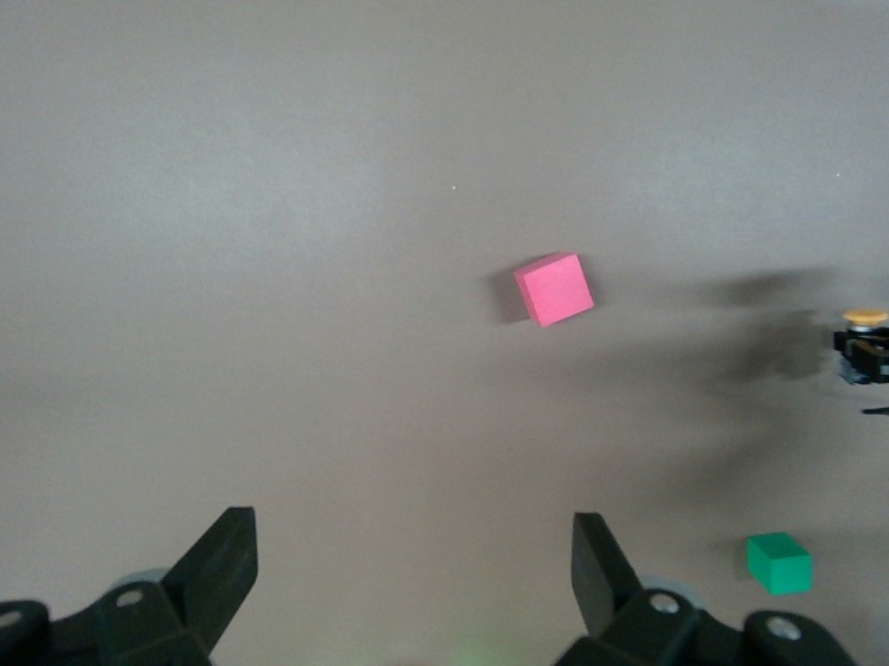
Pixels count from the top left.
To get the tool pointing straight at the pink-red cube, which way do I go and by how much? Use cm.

right: 11.8 and up: 8.0

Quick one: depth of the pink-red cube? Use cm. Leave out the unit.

55.6

